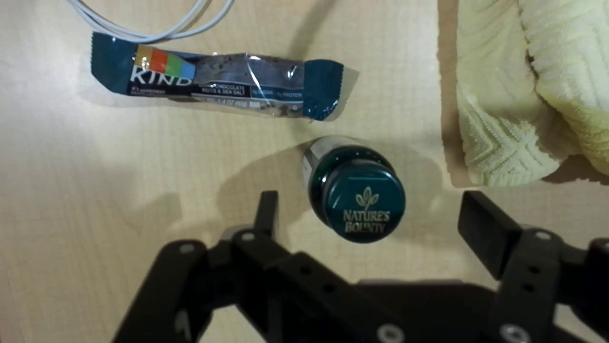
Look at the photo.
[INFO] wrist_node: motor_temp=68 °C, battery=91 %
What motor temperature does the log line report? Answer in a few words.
68 °C
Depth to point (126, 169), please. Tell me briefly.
Close to 259 millimeters.
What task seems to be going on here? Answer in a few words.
Possibly reaching to pick something up
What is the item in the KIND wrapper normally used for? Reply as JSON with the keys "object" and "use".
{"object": "snack bar", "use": "eating as a snack"}
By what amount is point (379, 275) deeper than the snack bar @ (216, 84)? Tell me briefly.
65 millimeters.
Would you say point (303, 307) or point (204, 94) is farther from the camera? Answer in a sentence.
That would be point (204, 94).
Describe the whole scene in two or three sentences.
A few items lie on a light wood-patterned surface: a wrapped KIND bar, a bottle with a dark green Nature's Bounty lid, and a pale yellow cloth on the right. A white cable runs along the top left. Black gripper parts reach in from the bottom of the view.
